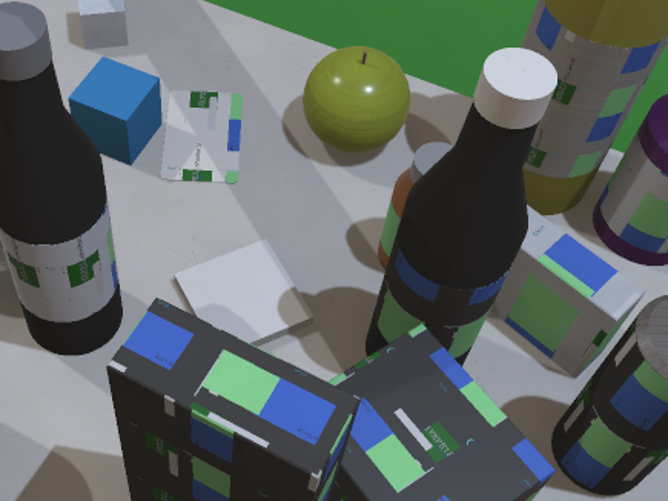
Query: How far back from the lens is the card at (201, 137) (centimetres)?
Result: 65.7 centimeters
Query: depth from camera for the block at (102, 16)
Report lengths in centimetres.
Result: 67.6 centimeters
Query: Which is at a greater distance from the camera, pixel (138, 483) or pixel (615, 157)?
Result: pixel (615, 157)
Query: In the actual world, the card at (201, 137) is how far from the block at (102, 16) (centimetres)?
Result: 12.3 centimeters
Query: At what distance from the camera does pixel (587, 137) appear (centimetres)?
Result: 58.8 centimeters
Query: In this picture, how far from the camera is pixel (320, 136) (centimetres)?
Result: 63.9 centimeters
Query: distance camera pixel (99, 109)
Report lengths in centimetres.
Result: 60.3 centimeters
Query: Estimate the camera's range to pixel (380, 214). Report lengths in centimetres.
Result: 63.6 centimeters
